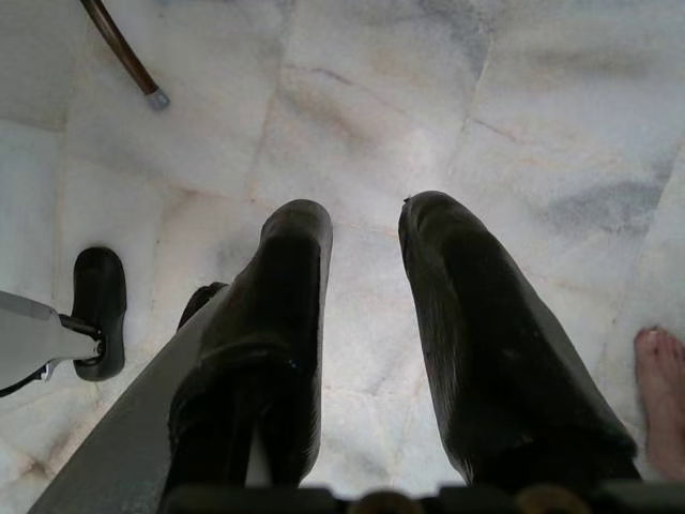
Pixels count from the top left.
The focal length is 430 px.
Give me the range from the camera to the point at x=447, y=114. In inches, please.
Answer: The estimated depth of the point at x=447, y=114 from the camera is 25.2 inches.
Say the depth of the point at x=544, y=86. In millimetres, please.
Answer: From where the picture was taken, the point at x=544, y=86 is about 644 millimetres away.
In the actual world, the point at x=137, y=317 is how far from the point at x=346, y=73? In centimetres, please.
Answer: Measured point to point, the point at x=137, y=317 and the point at x=346, y=73 are 48.0 centimetres apart.
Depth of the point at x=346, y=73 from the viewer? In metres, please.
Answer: The depth of the point at x=346, y=73 is 0.632 metres.
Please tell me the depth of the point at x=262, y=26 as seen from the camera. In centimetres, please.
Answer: Along the camera's viewing axis, the point at x=262, y=26 is 62.6 centimetres out.
